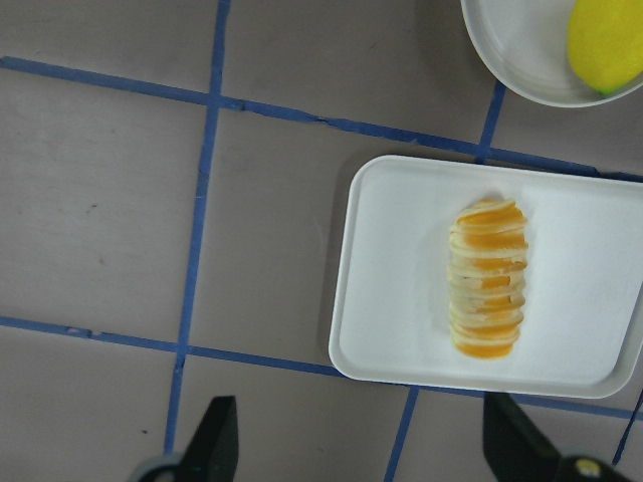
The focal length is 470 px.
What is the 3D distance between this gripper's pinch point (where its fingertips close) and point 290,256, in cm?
28.1

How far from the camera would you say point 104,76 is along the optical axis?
1.271 ft

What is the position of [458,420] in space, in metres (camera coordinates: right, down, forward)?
(0.141, 0.187, 0.488)

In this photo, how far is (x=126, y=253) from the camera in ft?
1.413

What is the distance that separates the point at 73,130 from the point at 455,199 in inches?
13.30

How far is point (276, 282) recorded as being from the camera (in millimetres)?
441

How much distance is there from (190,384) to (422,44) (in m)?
0.384

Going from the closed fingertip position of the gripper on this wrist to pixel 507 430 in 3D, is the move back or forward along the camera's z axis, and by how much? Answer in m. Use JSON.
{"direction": "back", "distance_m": 0.033}

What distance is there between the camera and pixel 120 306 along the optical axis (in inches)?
17.53

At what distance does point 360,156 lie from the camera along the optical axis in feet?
1.346

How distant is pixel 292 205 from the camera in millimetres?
421

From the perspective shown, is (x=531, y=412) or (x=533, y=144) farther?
(x=531, y=412)

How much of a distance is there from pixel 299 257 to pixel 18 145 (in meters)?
0.262

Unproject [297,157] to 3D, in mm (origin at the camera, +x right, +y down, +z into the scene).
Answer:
(-23, -74, 409)

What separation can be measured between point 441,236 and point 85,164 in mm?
323

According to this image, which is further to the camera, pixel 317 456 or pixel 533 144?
pixel 317 456

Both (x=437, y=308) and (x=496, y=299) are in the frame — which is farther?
(x=437, y=308)

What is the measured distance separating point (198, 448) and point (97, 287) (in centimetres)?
36.9

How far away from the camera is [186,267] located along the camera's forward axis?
1.429 feet

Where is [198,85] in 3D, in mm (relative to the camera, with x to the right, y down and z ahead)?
(-105, -130, 391)

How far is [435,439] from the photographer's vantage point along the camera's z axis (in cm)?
49.4

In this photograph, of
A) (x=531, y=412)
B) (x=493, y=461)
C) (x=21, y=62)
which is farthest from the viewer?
(x=531, y=412)

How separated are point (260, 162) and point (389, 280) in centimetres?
16.2

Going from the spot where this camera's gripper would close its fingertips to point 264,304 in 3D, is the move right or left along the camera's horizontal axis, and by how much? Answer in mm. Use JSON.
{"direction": "left", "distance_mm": 68}

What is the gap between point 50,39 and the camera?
0.378 m

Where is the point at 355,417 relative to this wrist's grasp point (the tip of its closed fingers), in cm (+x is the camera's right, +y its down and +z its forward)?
(2.1, 12.5, 32.5)

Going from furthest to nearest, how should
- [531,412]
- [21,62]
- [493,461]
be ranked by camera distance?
[531,412] > [21,62] > [493,461]
